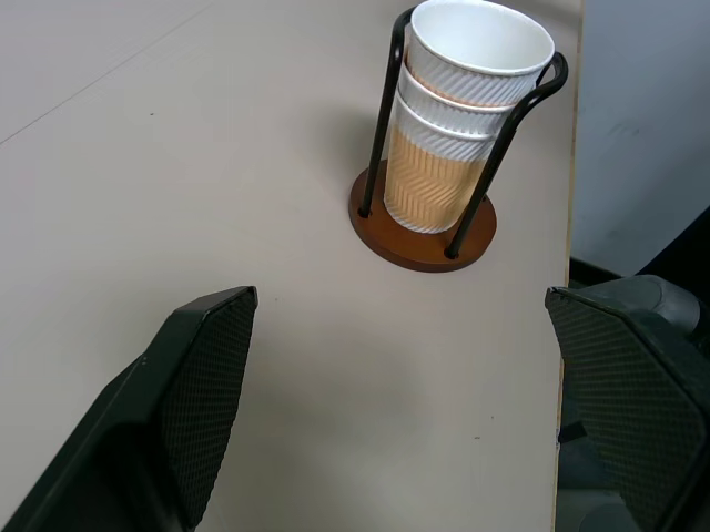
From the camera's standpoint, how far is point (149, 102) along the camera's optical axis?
334 mm

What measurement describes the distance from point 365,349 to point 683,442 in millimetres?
182

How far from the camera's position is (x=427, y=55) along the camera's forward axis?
201mm

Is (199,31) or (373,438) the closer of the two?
(373,438)

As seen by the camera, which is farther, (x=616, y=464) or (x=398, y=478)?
(x=398, y=478)

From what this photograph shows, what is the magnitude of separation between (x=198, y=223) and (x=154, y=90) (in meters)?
0.15

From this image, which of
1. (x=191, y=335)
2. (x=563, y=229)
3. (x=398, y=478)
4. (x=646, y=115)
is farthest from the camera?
(x=646, y=115)

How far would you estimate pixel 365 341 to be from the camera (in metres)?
0.24

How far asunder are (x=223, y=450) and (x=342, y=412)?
0.13 metres

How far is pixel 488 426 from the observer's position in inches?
8.90

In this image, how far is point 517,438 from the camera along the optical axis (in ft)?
0.74

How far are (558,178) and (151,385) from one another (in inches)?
14.28

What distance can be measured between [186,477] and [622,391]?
74 mm

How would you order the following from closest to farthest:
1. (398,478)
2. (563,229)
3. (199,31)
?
1. (398,478)
2. (563,229)
3. (199,31)

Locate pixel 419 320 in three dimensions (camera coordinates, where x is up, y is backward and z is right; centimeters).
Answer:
(-3.1, -25.6, 3.8)

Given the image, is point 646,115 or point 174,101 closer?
point 174,101

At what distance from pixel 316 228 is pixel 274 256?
0.116 ft

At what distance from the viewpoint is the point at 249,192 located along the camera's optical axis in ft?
0.97

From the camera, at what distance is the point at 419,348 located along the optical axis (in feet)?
0.80

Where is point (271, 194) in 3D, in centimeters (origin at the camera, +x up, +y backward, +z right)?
(5.0, -29.7, -5.7)

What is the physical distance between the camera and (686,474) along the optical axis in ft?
0.20

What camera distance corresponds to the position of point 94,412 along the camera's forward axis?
6.0 centimetres

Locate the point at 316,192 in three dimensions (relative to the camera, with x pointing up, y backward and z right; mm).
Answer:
(53, -304, -27)
